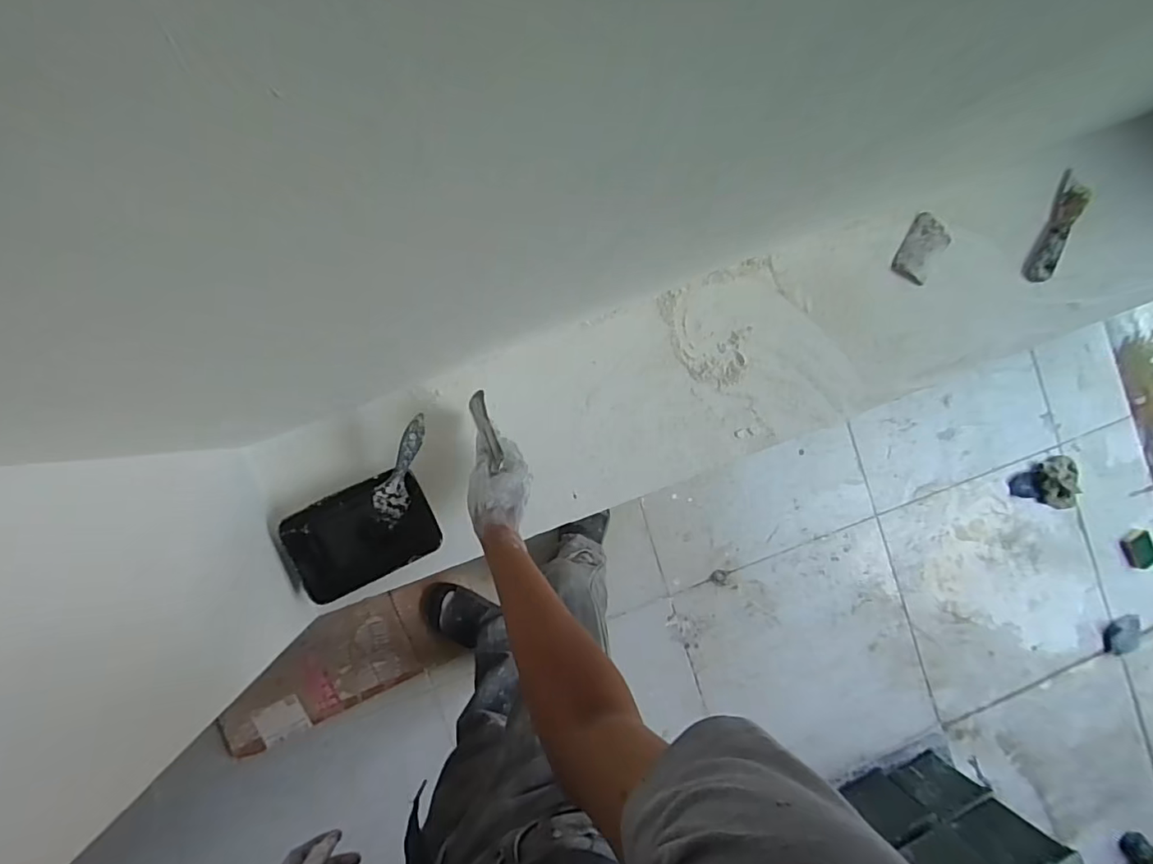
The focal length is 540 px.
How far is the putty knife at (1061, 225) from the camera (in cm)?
83.3
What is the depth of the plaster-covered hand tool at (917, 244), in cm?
81.8
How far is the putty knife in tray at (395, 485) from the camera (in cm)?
65.8
